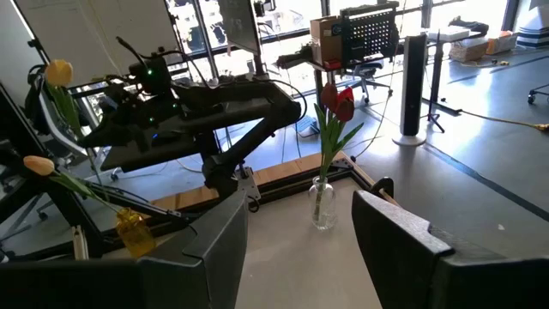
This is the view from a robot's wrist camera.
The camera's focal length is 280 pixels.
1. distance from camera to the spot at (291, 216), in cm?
Approx. 73.9 cm
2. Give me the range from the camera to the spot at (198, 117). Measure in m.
Approx. 1.095 m
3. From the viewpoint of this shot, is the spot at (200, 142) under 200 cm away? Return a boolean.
True
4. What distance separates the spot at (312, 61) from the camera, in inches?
Approx. 102.6 in
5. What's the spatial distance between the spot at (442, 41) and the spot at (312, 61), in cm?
Approx. 117.1 cm
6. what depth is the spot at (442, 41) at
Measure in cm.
Approx. 248.8 cm
